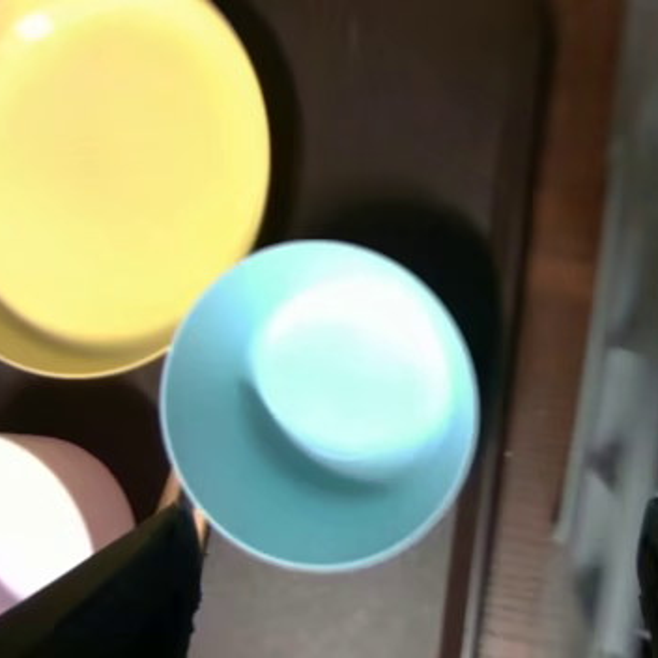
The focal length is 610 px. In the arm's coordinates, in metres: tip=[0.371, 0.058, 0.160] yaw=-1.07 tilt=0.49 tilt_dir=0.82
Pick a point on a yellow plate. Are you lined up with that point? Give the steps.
Yellow plate: pixel (83, 129)
Spot straight below the gripper: (463, 447)
Offset right in the picture ≈ -0.181 m
Offset up in the picture ≈ 0.134 m
Picture right, in the arm's axes = (cos(yaw), sin(yaw)) = (cos(-1.07), sin(-1.07)) = (0.480, -0.877)
Picture up, in the arm's axes = (-sin(yaw), cos(yaw)) = (0.877, 0.480)
Move = offset right × picture right + offset up × picture up = -0.181 × (0.480, -0.877) + 0.134 × (0.877, 0.480) = (0.031, 0.223) m
Target = tip + move = (0.371, 0.058) + (0.031, 0.223) = (0.402, 0.281) m
Distance to move = √(0.031² + 0.223²) = 0.225 m
Lined up (within 0.02 m)? 0.225 ≥ 0.02, so no
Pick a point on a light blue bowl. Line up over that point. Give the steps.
Light blue bowl: pixel (324, 522)
Spot straight below the gripper: (463, 447)
Offset right in the picture ≈ -0.057 m
Offset up in the picture ≈ -0.036 m
Picture right, in the arm's axes = (cos(yaw), sin(yaw)) = (cos(-1.07), sin(-1.07)) = (0.480, -0.877)
Picture up, in the arm's axes = (-sin(yaw), cos(yaw)) = (0.877, 0.480)
Move = offset right × picture right + offset up × picture up = -0.057 × (0.480, -0.877) + (-0.036) × (0.877, 0.480) = (-0.059, 0.033) m
Target = tip + move = (0.371, 0.058) + (-0.059, 0.033) = (0.312, 0.091) m
Distance to move = √((-0.059)² + 0.033²) = 0.068 m
Lined up to begin with (within 0.02 m)? 0.068 ≥ 0.02, so no
